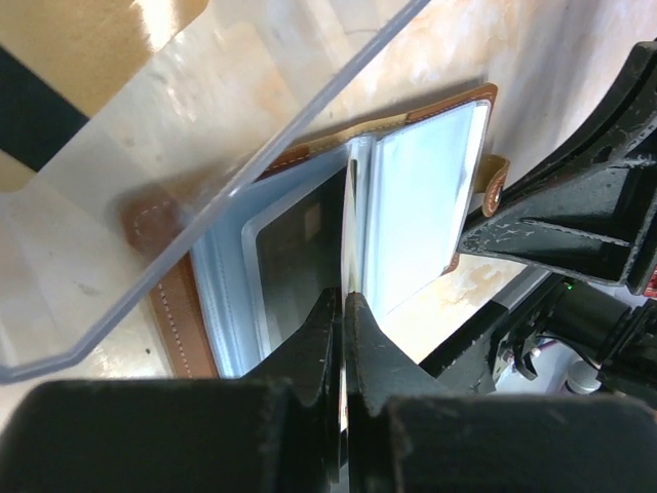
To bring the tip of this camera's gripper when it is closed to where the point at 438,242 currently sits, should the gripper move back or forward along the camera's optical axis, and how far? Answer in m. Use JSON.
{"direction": "forward", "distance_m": 0.064}

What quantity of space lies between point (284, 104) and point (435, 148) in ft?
0.227

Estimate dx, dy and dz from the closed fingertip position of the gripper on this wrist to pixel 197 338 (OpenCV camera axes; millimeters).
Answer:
(-48, 11, -1)

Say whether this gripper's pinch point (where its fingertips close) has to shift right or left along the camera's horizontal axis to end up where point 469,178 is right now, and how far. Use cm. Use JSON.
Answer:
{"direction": "right", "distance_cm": 6.0}

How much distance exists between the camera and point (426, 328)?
277 mm

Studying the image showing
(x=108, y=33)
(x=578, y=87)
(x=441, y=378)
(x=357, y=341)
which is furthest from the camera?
(x=441, y=378)

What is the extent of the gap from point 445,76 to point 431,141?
2.8cm

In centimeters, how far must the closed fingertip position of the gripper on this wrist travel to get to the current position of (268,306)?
2.8

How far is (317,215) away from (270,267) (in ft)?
0.079

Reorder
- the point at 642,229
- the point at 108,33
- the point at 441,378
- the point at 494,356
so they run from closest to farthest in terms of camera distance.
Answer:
the point at 108,33, the point at 642,229, the point at 441,378, the point at 494,356

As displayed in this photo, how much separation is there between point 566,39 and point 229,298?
0.215 m

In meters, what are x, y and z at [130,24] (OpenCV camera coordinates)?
(-0.033, -0.038, 0.075)

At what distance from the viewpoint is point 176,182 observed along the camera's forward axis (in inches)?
4.70

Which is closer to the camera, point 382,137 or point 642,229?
point 382,137

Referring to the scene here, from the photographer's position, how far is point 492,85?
0.621ft

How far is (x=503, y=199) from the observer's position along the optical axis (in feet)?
0.718

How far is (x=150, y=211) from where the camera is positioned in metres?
0.117

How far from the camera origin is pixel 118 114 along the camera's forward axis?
10.2cm

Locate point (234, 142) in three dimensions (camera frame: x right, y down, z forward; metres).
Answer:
(-0.026, -0.029, 0.126)

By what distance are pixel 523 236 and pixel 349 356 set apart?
6.35 inches

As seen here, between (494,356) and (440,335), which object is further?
(494,356)

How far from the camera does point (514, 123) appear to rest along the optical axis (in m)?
0.230

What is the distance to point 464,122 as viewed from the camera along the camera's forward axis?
0.580 feet

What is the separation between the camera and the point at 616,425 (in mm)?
30

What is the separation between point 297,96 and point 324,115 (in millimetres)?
14

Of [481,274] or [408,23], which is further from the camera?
[481,274]

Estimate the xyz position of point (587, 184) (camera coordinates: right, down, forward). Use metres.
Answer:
(0.117, -0.028, 0.195)
